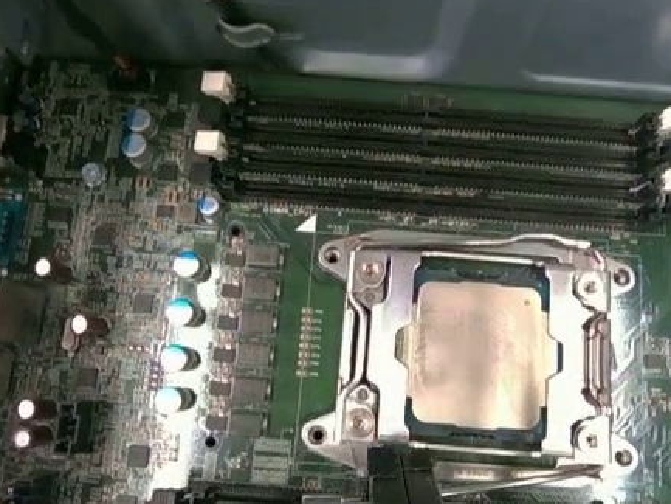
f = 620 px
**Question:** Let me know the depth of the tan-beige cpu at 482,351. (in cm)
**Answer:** 18.5 cm

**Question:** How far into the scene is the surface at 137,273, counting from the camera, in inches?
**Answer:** 7.9 in

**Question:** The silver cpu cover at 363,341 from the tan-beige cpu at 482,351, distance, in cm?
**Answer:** 3.6 cm

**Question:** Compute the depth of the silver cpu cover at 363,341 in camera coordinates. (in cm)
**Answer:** 18.9 cm

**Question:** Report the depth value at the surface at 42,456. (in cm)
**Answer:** 19.0 cm

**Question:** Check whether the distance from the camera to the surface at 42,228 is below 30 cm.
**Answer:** Yes

